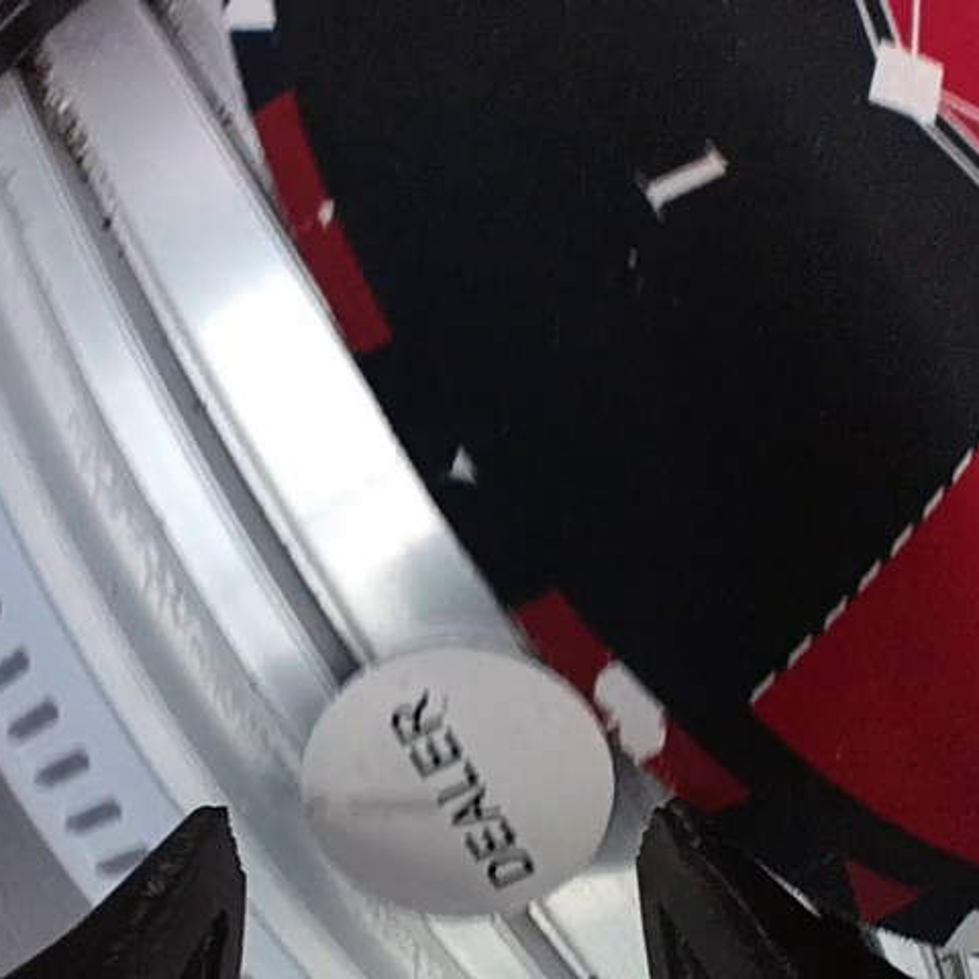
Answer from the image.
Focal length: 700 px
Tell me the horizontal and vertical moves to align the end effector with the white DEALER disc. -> Adjust 0.1 in right and 0.2 in up.
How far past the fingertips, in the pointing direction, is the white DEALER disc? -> 0.4 in from the fingertips.
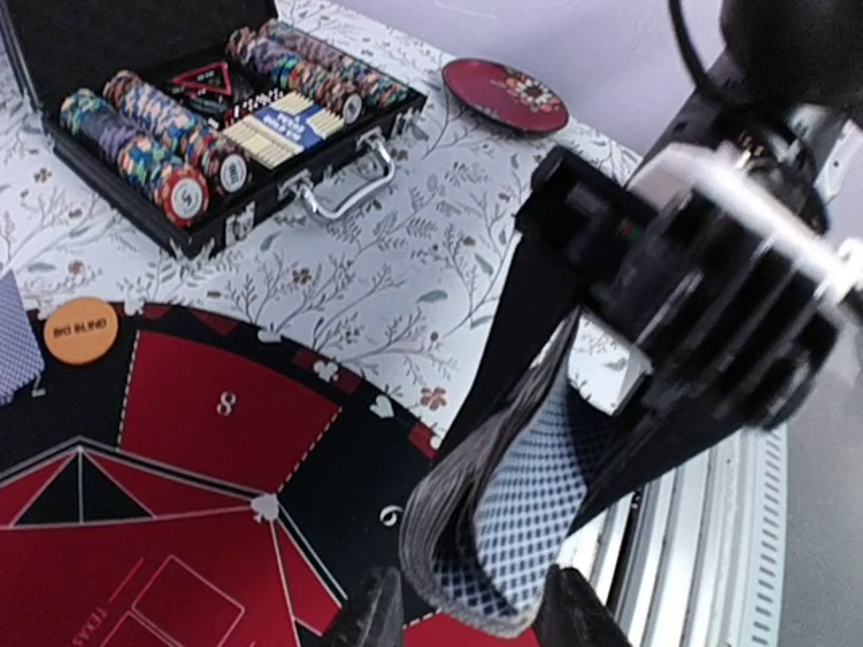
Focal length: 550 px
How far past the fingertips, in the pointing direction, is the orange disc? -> 7.1 in from the fingertips.
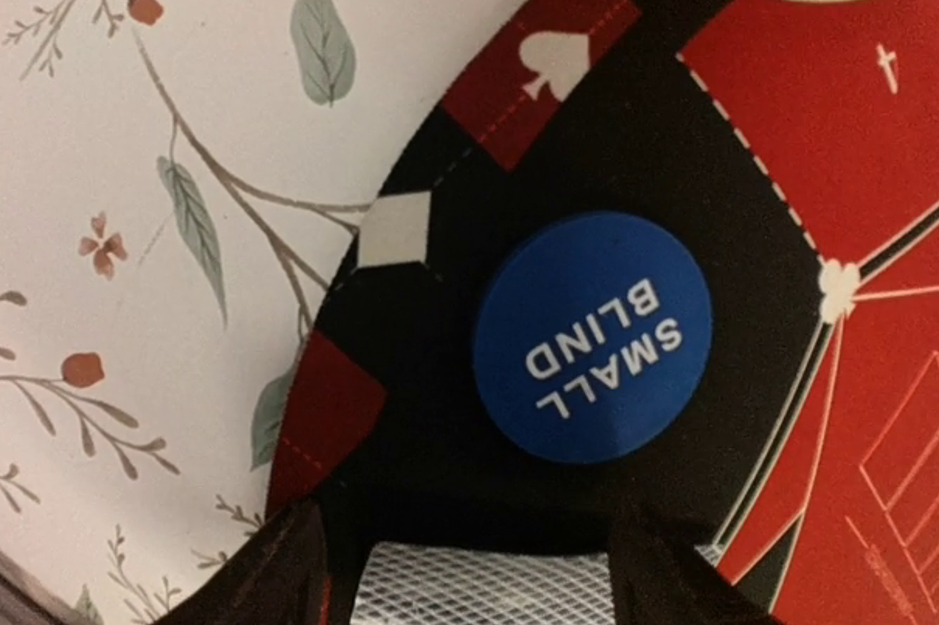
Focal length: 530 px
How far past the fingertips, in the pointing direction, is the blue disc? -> 0.6 in from the fingertips.
